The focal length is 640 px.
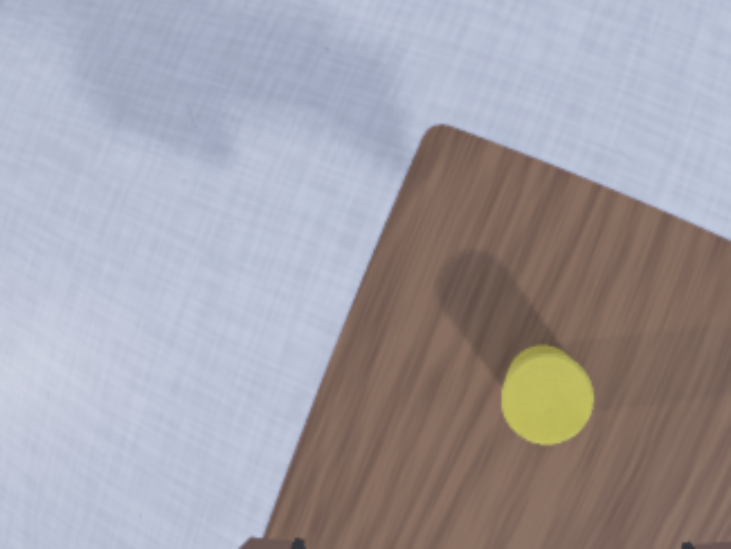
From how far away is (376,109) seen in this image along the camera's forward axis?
1.060ft

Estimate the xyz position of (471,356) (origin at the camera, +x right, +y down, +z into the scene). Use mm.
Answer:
(50, 39, 301)

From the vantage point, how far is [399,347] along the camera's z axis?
1.018 feet

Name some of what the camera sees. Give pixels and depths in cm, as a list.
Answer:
- cylinder [547,394]: 22.3 cm

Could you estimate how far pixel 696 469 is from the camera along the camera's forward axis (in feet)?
0.886

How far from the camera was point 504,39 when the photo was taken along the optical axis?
1.015 ft

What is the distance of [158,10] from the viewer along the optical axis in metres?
0.363

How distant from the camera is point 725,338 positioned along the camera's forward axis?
0.271 meters

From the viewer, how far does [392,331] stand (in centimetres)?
31.2

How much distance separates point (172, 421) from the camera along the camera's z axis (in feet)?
1.116
